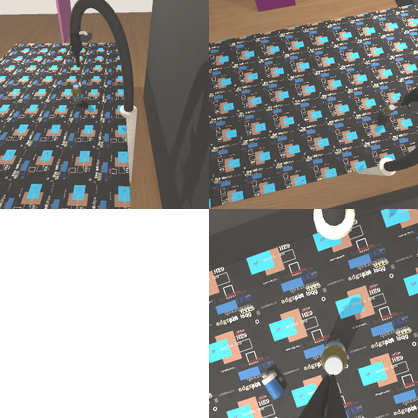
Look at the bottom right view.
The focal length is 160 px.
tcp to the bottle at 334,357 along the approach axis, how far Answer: 119 mm
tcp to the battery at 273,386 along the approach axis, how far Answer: 198 mm
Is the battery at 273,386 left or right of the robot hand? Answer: Left
